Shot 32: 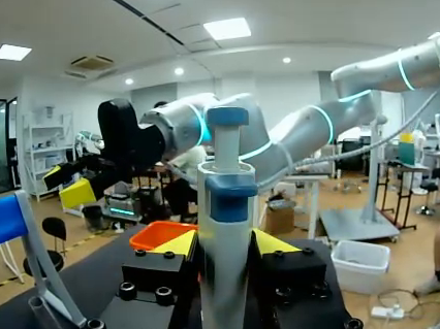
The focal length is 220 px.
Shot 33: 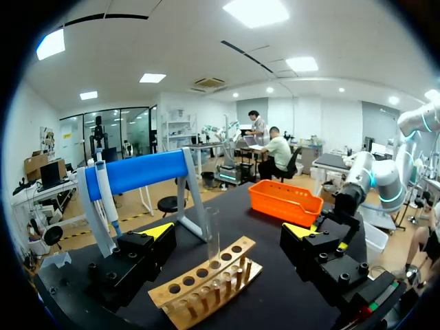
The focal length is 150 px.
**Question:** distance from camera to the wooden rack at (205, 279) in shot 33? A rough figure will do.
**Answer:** 20 centimetres.

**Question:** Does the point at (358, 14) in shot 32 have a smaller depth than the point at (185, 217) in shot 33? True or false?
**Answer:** False.

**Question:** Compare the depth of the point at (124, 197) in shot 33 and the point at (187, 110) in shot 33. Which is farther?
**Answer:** The point at (187, 110) in shot 33.

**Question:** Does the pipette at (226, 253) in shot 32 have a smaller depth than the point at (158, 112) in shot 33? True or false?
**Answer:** True.

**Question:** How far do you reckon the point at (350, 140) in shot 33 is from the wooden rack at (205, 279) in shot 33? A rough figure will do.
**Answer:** 538 centimetres.

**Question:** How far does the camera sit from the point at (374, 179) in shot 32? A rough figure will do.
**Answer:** 191 centimetres.

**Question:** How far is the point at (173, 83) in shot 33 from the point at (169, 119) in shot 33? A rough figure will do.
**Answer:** 120 centimetres.

